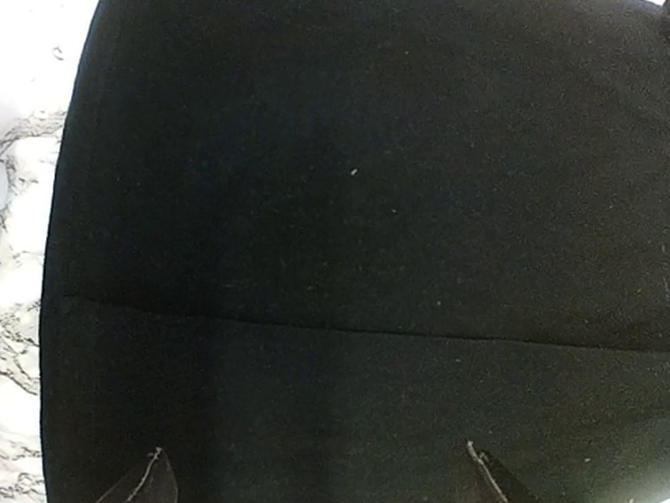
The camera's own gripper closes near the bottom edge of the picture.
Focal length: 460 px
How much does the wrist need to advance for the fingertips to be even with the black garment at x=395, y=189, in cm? 16.2 centimeters.
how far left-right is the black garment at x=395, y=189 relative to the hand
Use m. Right: 0.042 meters.
